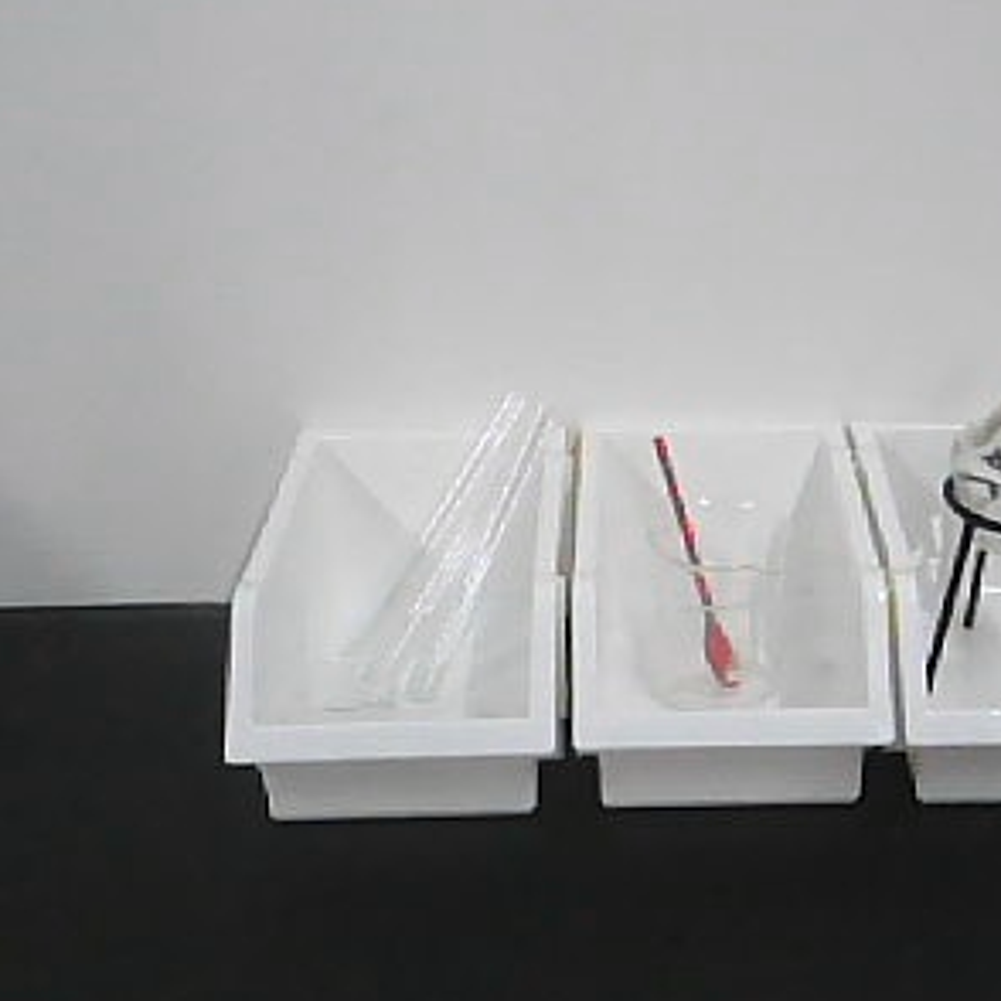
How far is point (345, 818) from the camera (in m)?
0.820
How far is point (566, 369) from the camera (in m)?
0.967
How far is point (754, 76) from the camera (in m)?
0.903
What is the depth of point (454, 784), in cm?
81.9
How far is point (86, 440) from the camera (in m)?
0.973
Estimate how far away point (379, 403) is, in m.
0.967
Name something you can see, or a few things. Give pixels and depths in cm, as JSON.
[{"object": "clear glass tubes", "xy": [457, 553], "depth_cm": 97.2}]
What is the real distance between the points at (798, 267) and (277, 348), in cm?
29.8
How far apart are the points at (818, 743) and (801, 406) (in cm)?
24.3
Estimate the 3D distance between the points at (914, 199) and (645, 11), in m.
0.181
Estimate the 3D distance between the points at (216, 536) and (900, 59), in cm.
48.4
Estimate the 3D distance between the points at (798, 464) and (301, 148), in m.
0.332
